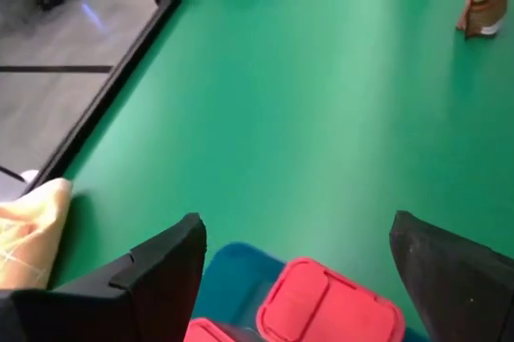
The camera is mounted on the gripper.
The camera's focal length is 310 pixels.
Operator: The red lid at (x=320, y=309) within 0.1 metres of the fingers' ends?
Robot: Yes.
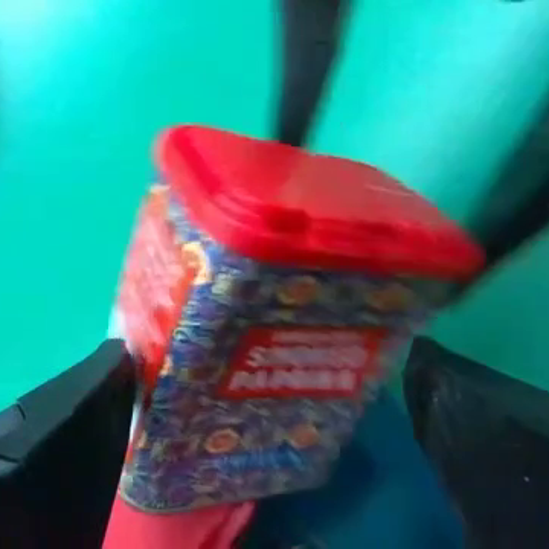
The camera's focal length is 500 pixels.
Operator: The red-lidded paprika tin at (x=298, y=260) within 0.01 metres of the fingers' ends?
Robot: No.
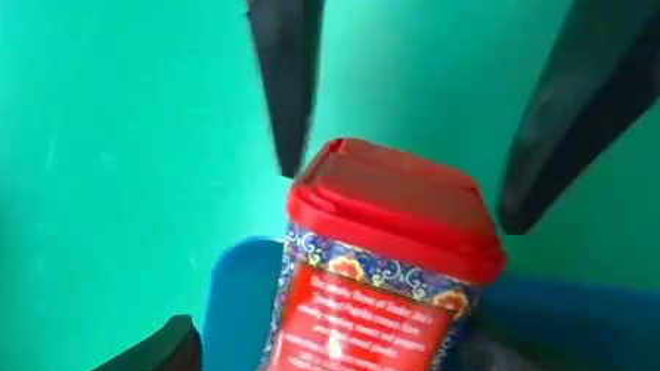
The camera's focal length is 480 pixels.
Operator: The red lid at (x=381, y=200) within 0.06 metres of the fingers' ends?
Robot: Yes.
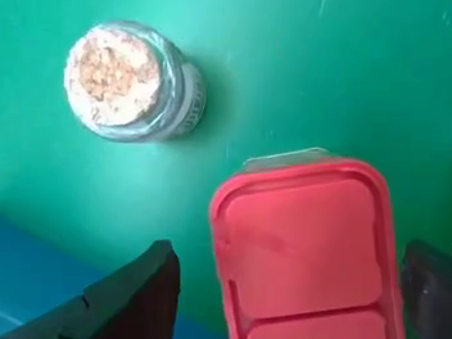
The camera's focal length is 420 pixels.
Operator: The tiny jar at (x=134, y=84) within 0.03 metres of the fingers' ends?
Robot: No.
